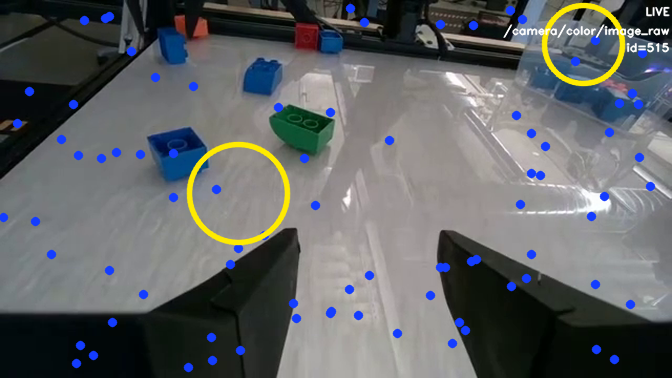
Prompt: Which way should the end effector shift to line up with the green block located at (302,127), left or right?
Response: left

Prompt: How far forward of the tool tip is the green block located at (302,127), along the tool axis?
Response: 19.2 cm

